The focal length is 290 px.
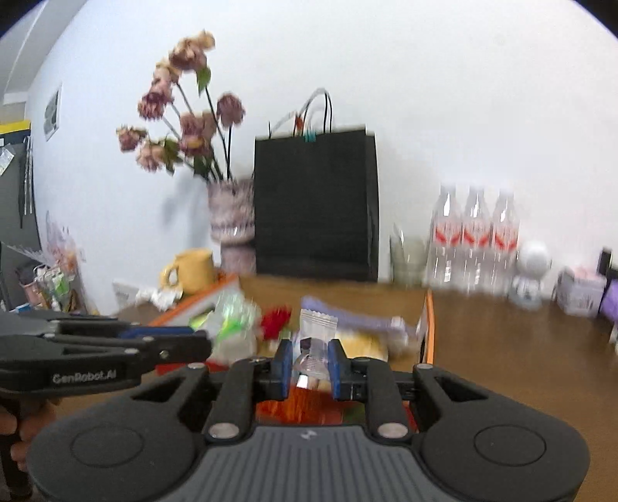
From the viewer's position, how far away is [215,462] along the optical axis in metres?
0.045

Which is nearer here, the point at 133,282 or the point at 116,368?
the point at 116,368

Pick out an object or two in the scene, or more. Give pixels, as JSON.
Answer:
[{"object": "clear wrapper", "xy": [317, 336]}]

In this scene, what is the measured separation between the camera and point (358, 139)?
465mm

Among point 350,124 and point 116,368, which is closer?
point 116,368

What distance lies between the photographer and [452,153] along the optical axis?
0.503 m

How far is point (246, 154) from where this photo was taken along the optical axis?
0.688 m

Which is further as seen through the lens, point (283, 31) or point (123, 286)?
point (123, 286)

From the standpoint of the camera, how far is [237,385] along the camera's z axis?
77 millimetres

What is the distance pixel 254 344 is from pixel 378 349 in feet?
0.533

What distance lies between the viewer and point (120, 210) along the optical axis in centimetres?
99.3

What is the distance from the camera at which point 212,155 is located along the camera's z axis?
0.556 metres

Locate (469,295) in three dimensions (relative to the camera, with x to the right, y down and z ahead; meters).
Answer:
(0.335, 0.036, 0.539)

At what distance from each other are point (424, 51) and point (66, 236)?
1.977 meters

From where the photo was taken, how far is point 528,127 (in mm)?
406

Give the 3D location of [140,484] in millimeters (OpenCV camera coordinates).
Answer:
(-30, 36, 34)

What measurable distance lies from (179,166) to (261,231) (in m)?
0.442

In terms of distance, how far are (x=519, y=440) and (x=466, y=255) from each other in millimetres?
554
